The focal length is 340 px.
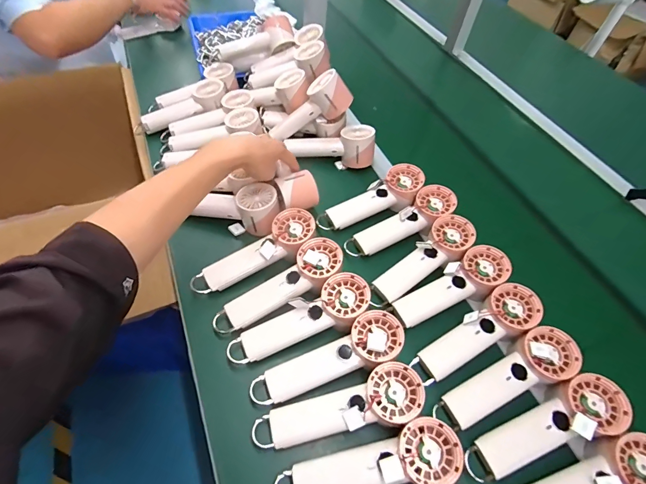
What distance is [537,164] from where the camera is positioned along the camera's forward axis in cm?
92.0

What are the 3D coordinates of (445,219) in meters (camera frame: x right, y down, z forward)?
(0.190, -0.035, 0.535)

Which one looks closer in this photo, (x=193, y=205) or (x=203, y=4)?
(x=193, y=205)

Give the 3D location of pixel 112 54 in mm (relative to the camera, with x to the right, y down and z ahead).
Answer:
(-617, -550, 1008)

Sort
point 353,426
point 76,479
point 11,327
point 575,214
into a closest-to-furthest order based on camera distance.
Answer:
point 11,327 → point 353,426 → point 575,214 → point 76,479

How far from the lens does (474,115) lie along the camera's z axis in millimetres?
1046

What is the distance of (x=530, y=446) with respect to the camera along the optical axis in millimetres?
389

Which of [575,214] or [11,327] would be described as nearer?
[11,327]

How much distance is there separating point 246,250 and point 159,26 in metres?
0.818

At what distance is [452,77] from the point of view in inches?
41.21

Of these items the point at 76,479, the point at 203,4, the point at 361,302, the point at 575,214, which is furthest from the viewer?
the point at 203,4

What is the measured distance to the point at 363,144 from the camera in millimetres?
623

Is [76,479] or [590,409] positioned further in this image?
[76,479]

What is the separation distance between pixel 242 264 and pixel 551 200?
81.9 cm

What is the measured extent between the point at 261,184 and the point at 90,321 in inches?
12.23

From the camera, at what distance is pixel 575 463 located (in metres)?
0.390

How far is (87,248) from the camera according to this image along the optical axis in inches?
12.37

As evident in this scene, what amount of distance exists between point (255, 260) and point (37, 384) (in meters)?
0.282

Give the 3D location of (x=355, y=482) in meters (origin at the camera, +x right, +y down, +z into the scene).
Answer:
(0.035, 0.254, 0.364)

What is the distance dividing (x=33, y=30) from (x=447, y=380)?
102.9 centimetres

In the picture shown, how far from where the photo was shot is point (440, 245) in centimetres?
51.4

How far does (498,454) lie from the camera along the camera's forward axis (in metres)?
0.389

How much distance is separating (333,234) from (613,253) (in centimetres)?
64.1
